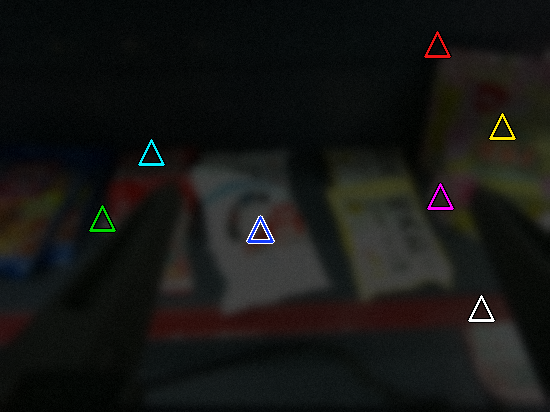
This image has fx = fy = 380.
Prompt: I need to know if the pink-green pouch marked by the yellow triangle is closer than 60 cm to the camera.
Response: yes

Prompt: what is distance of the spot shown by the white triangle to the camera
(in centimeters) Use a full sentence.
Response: The scene depth at the spot shown by the white triangle is 45.4 cm.

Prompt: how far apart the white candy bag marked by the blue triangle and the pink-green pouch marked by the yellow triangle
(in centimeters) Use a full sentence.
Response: distance from the white candy bag marked by the blue triangle to the pink-green pouch marked by the yellow triangle is roughly 32.0 cm

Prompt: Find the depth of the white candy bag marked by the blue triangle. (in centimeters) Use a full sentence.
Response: Along the camera's viewing axis, the white candy bag marked by the blue triangle is 47.3 cm out.

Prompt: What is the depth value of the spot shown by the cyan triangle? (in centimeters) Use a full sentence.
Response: The z-distance from the camera to the spot shown by the cyan triangle is 62.6 cm.

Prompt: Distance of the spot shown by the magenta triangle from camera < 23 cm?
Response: no

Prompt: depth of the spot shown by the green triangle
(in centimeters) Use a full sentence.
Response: The spot shown by the green triangle lies at roughly 56.1 cm from the camera.

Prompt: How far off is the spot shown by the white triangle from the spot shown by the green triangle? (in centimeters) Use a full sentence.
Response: The distance from the spot shown by the green triangle to the spot shown by the white triangle is 53.0 cm.

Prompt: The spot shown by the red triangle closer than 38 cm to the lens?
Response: no

